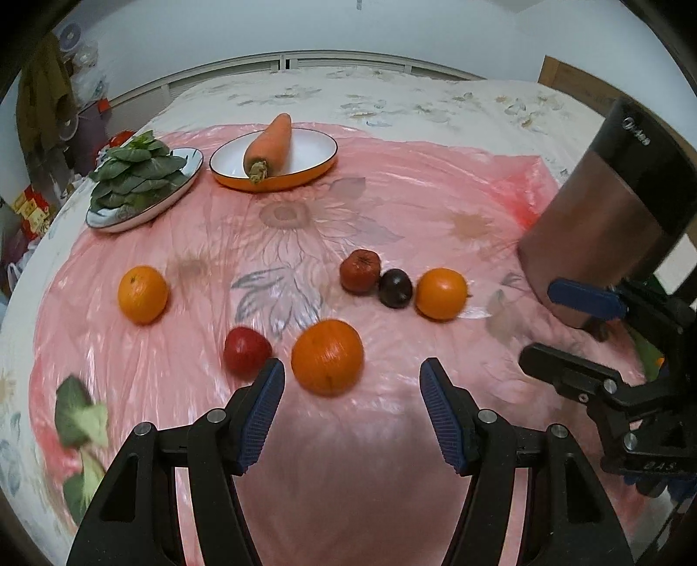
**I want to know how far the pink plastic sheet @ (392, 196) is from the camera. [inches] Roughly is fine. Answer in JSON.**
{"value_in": 11}

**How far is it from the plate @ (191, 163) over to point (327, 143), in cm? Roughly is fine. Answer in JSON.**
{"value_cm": 19}

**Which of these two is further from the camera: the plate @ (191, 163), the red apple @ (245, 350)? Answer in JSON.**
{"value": "plate"}

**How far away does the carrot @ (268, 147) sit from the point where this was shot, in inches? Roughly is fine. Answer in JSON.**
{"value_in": 10}

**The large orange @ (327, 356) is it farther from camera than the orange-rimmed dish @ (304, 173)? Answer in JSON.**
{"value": false}

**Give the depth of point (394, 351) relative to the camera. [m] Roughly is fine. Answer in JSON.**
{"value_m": 0.17}

